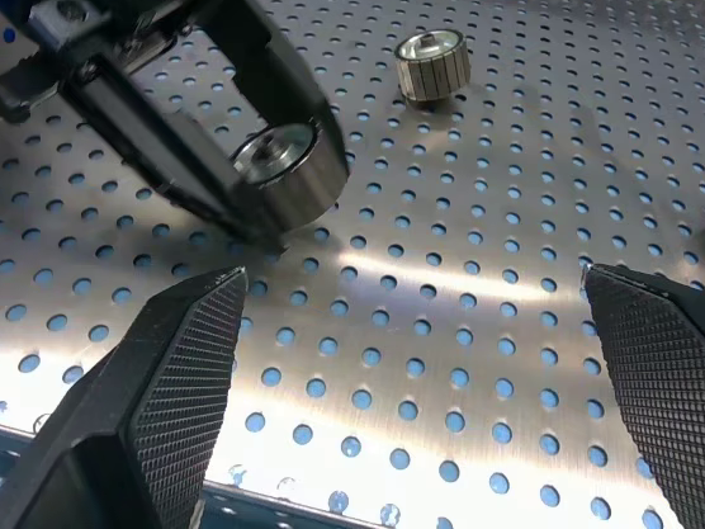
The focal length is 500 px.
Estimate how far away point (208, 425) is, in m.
0.081
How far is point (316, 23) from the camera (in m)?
0.316
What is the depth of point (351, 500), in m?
0.146
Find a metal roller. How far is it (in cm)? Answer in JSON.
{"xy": [291, 161], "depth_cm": 18.0}
